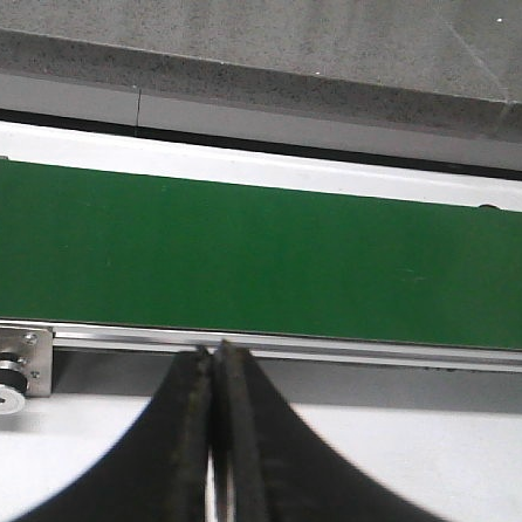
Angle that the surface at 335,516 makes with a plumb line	46°
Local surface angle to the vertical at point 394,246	90°
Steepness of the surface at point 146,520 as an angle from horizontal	44°
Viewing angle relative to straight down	48°
